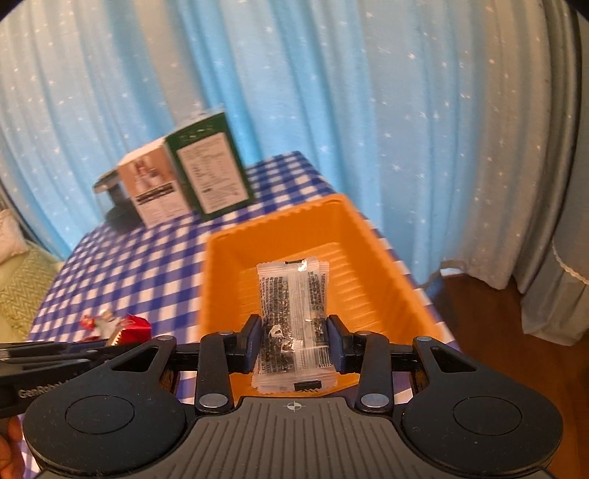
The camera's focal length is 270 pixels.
From the camera's point of view, is the surface at <168, 122> more than 50 centimeters away?
=> yep
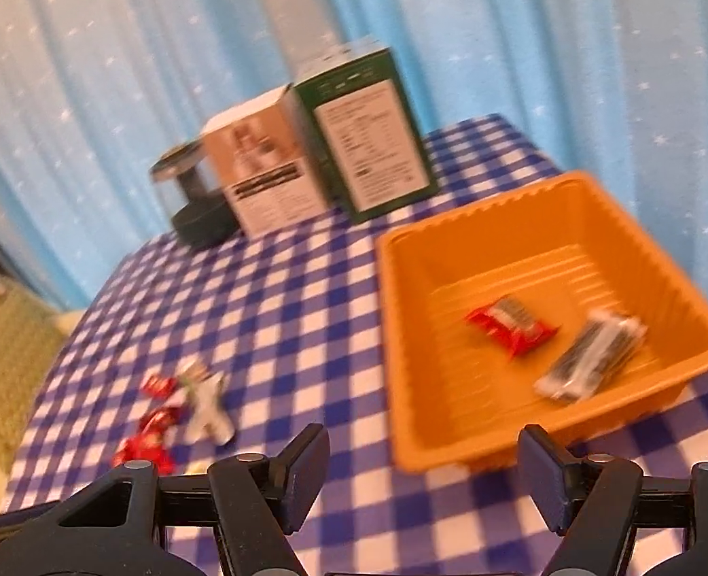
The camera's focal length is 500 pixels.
From the camera's point of view, is the surface at <29, 171> more than 300 centimeters away?
=> nope
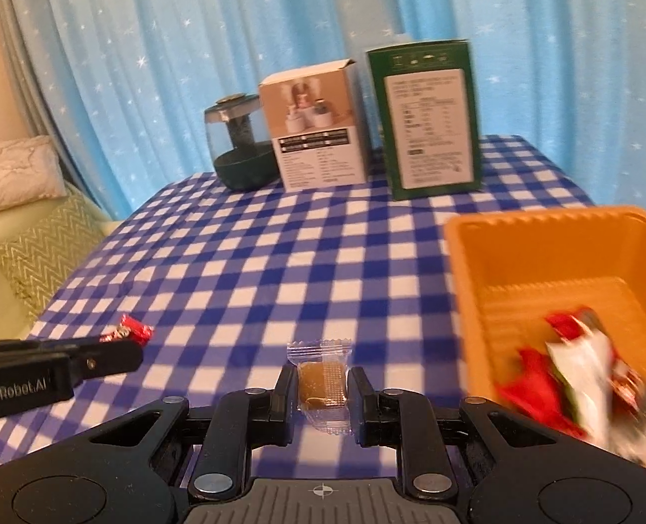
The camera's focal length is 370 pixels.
From the camera's point of view, is the surface at <399, 120> more than 90 centimeters away?
=> nope
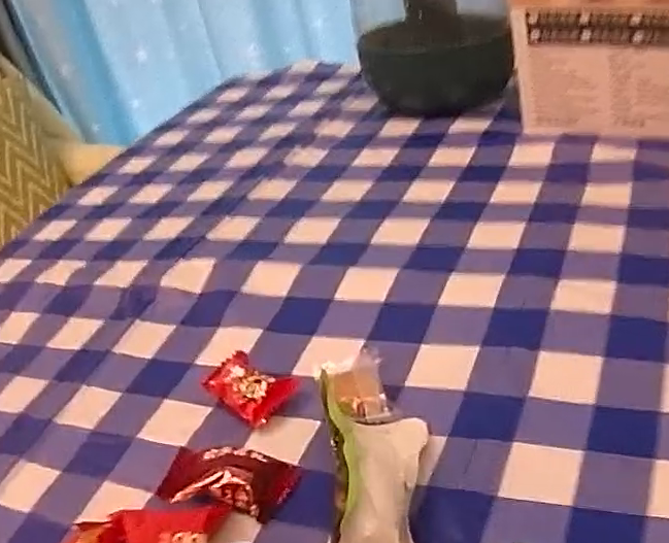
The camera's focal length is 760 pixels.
From the camera's point of view, is the surface at <529, 434> more than 40 centimeters away?
=> nope
